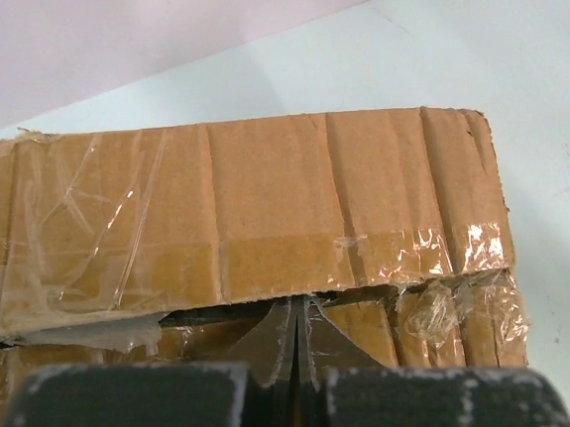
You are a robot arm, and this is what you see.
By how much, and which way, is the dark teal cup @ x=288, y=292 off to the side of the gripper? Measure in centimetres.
no dark teal cup in this image

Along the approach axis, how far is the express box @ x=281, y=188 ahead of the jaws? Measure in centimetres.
1.7 centimeters

